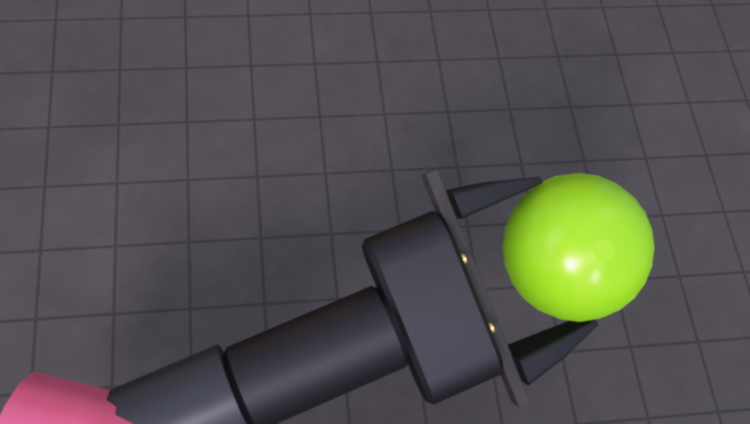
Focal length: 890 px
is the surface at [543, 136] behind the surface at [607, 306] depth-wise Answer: yes
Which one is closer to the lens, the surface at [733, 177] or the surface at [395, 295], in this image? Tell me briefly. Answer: Should be the surface at [395, 295].
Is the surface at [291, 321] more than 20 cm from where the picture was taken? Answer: yes
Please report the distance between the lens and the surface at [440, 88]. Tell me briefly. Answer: Maybe 62.5 cm.
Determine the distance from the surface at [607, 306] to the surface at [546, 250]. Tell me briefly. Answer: The distance is about 3.8 cm.
